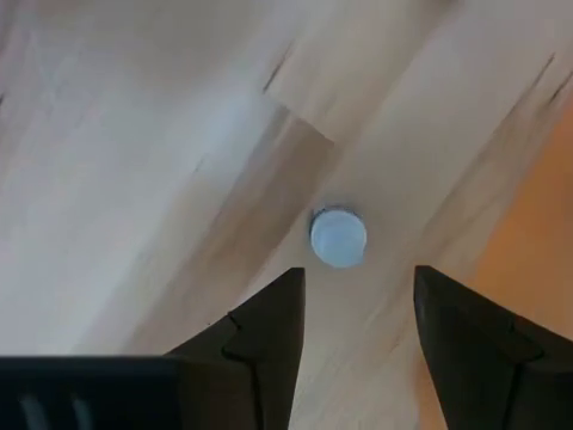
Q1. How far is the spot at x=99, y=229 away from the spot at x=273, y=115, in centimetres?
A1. approx. 8.1 centimetres

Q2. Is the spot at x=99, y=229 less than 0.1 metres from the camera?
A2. no

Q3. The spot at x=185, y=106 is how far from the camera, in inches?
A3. approx. 5.9 inches

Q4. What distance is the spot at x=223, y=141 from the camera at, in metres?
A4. approx. 0.151 metres

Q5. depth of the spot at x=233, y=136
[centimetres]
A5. approx. 15.0 centimetres

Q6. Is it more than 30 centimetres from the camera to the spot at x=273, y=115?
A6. no

